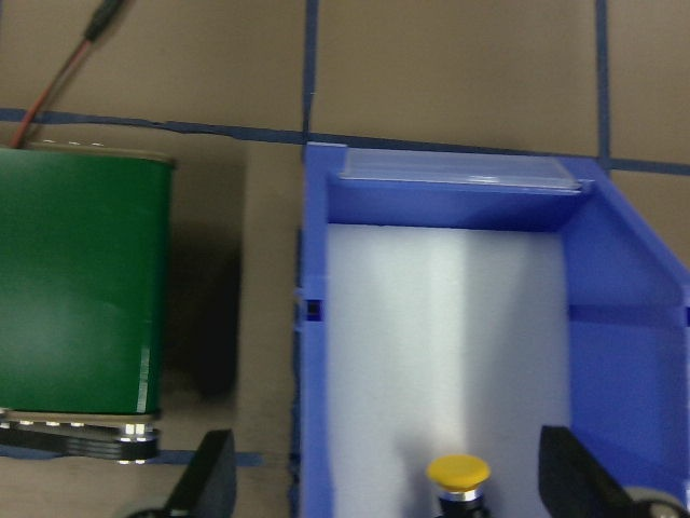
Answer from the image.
- What is the depth gap between the gripper fingertips and the yellow button, along the approach direction only in centimeters? Answer in JSON.
- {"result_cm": 14.0}
- Would the gripper have to move left or right to meet the yellow button? Answer in JSON.
- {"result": "right"}
